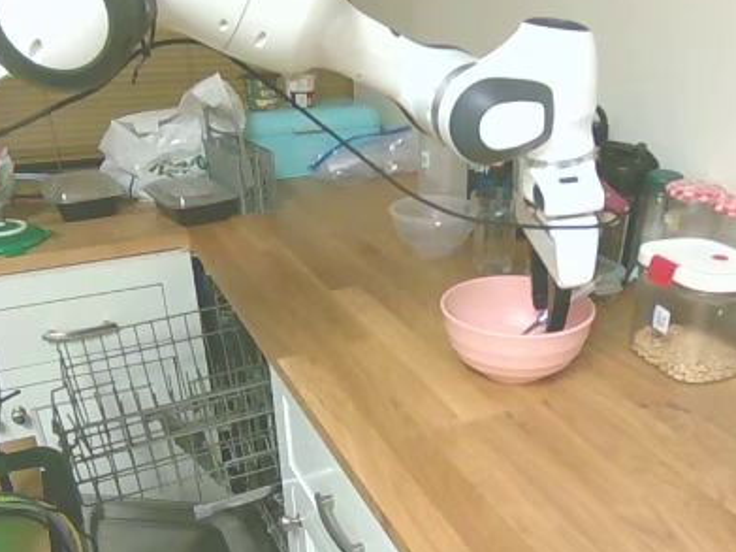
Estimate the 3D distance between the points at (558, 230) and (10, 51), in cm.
50.5
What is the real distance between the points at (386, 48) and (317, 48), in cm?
14.7
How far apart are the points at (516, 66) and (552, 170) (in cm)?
11.5
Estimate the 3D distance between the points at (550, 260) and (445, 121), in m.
0.195
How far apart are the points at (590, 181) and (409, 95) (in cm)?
21.6
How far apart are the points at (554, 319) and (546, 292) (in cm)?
8.5
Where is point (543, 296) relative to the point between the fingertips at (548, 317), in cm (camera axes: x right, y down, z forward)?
-0.3, -2.9, 2.4
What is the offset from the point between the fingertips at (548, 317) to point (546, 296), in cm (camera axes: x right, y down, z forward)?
0.2, -2.9, 2.4
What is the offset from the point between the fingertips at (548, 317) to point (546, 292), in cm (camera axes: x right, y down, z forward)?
0.2, -3.4, 2.1
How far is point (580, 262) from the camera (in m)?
0.769
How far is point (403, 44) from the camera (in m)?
0.757
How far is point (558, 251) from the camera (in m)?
0.762
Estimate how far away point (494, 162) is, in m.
0.733
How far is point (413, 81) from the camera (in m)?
0.776
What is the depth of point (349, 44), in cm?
71.9
